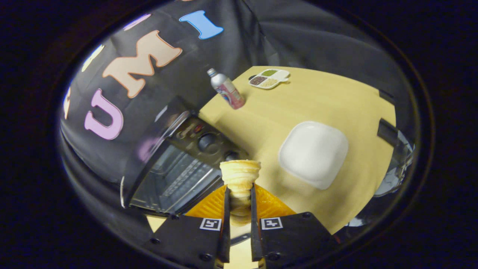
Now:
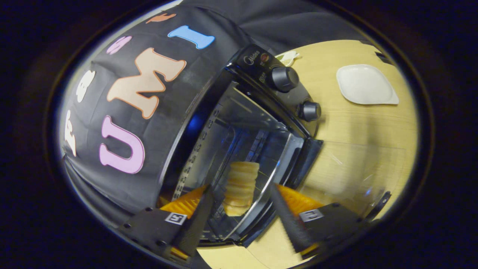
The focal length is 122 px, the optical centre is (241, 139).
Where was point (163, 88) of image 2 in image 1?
[151, 72]
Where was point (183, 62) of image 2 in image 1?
[179, 50]
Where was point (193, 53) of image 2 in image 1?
[192, 43]
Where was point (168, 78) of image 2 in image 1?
[159, 64]
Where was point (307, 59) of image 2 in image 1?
[292, 89]
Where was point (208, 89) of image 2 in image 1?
[156, 150]
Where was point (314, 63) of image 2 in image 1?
[293, 98]
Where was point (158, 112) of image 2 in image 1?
[142, 93]
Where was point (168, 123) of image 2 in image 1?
[148, 103]
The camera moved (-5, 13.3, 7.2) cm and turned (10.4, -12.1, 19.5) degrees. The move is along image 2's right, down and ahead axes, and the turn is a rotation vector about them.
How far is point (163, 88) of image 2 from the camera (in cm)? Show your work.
Same point in image 1: (151, 72)
Lens distortion: too large to triangulate
Depth ~ 43.8 cm
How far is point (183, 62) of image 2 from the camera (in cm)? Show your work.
Same point in image 1: (179, 50)
Lens distortion: too large to triangulate
Depth ~ 44.5 cm
